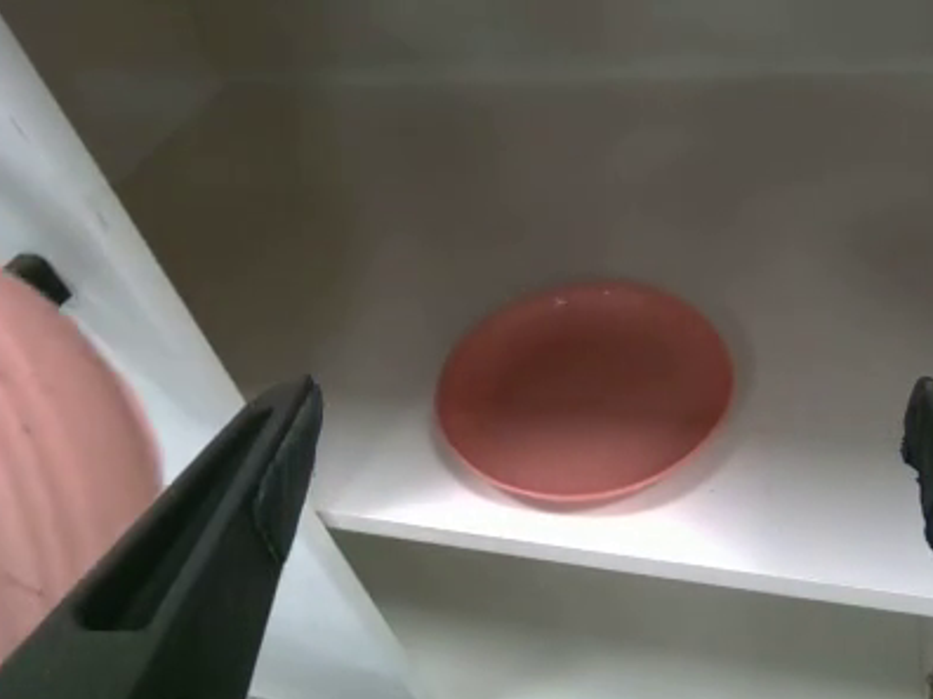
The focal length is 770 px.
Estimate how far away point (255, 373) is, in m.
0.488
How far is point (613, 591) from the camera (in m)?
0.646
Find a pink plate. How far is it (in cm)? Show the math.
Pixel: (585, 384)
Opposite edges: (444, 432), (728, 352)
Apparent size = √((728 − 444)² + (432 − 352)²) = 295 px
Real size ≈ 15.7 cm
Distance from the camera = focal length × real size / apparent size = 770 × 15.7 / 295 = 41.0 cm
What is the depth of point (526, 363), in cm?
43.8
